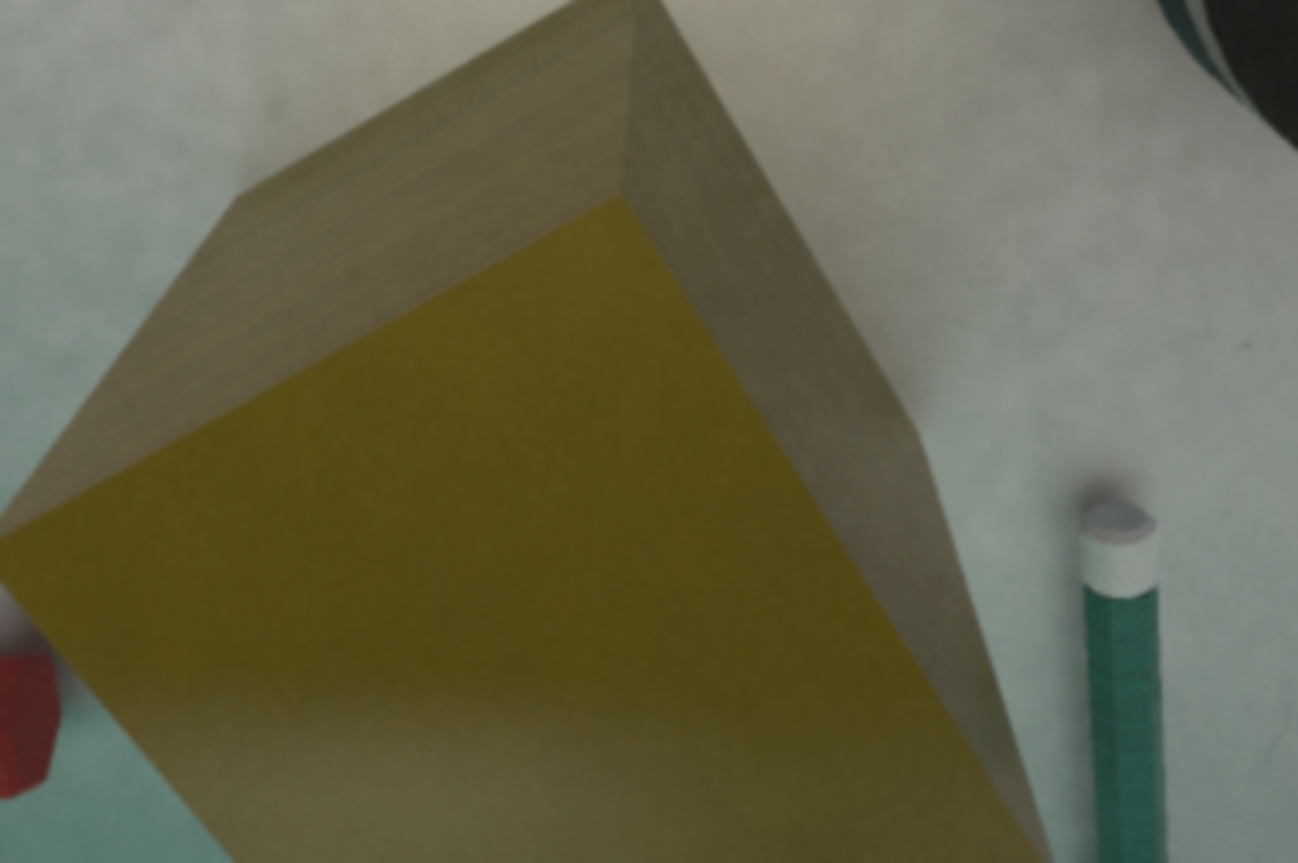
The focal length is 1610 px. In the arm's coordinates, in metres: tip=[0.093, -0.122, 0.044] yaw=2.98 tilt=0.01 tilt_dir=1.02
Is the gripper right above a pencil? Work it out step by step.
Pencil: at (1126, 681)
Where the gripper would land: (660, 422)
Error right in the image ≈ 0.054 m
Error up in the image ≈ -0.030 m
Image right, in the arm's axes = (cos(yaw), sin(yaw)) = (cos(2.98), sin(2.98)) = (-0.987, 0.161)
Image up, in the arm's axes = (-sin(yaw), cos(yaw)) = (-0.161, -0.987)
Move = error right * image right + error up * image up = 0.054 * (-0.987, 0.161) + (-0.030) * (-0.161, -0.987) = (-0.048, 0.038) m
Goal = tip + move = (0.093, -0.122) + (-0.048, 0.038) = (0.045, -0.084) m
Length of the move = sqrt((-0.048)^2 + 0.038^2) = 0.061 m
Lined up (within 0.02 m)? 0.061 >= 0.02, so no
